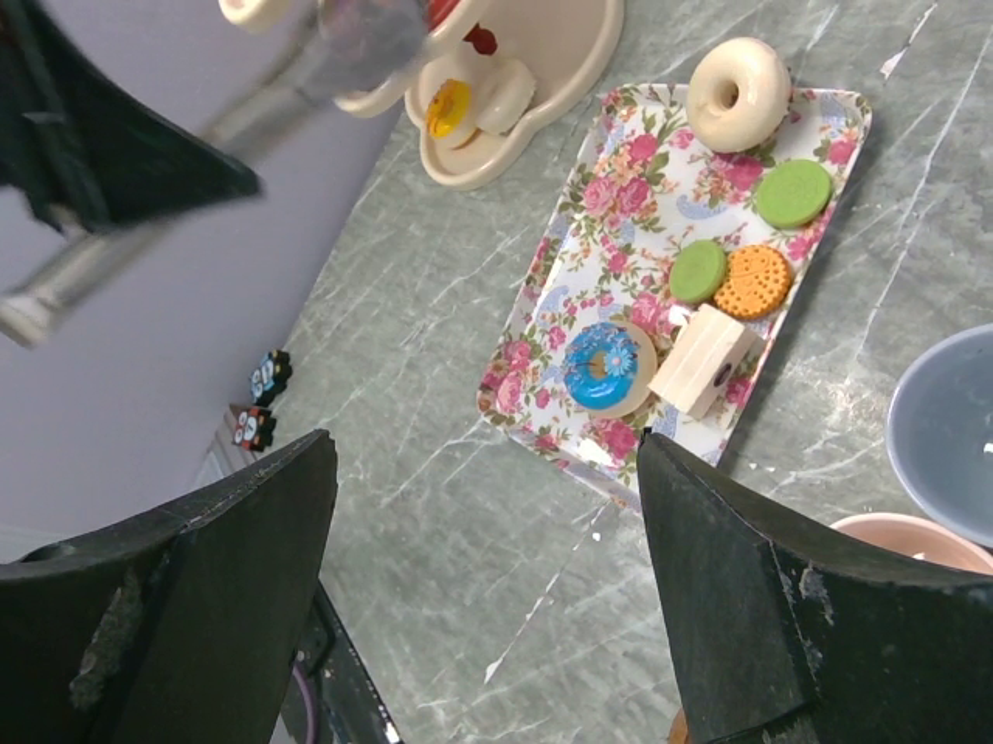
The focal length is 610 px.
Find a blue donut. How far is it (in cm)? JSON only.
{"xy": [598, 394], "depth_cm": 41.8}
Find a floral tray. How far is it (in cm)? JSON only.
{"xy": [646, 192], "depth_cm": 46.7}
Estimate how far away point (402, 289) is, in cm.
65.1
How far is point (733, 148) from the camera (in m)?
0.403
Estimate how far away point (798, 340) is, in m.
0.373
